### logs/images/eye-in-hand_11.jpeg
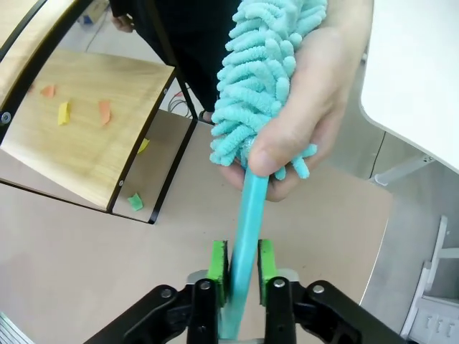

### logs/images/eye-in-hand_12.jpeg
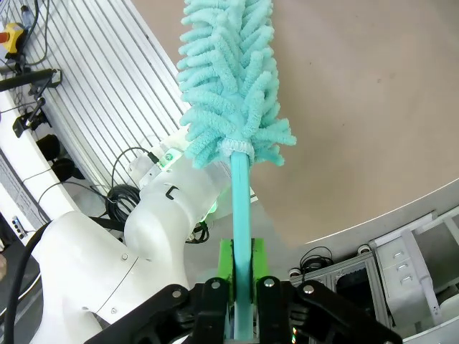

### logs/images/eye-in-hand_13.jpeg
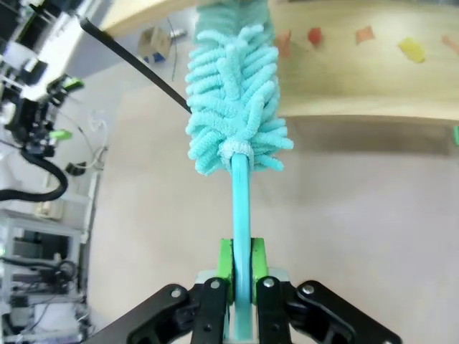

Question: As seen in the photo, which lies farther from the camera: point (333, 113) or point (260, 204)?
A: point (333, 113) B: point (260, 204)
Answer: B

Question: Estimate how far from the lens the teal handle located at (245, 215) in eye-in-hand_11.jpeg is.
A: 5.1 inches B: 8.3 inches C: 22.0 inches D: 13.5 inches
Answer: A

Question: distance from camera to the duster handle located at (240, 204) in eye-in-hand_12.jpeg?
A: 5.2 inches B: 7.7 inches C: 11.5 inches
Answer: A

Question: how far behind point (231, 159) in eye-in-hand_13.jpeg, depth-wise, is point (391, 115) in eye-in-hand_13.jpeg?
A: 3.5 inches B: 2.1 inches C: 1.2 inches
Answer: A

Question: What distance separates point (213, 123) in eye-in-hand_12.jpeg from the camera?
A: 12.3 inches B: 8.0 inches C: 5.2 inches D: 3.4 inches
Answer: C

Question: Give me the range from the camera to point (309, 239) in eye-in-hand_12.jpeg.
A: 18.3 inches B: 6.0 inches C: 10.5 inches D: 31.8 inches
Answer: A

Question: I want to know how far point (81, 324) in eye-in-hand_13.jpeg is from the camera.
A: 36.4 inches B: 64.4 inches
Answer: B

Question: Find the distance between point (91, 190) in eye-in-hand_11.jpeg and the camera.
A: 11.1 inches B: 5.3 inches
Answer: A

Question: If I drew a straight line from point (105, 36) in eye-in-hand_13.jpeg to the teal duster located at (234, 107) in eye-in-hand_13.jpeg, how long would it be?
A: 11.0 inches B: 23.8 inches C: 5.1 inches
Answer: C

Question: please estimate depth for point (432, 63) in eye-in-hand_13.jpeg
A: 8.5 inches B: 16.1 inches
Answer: A

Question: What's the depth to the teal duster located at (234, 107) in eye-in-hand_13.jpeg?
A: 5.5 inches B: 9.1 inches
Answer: A

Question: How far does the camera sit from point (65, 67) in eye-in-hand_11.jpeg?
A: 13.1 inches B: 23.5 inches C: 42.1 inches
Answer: A

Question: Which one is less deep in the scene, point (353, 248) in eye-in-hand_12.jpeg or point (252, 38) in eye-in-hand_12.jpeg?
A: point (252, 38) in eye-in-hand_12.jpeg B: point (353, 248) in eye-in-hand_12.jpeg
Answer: A

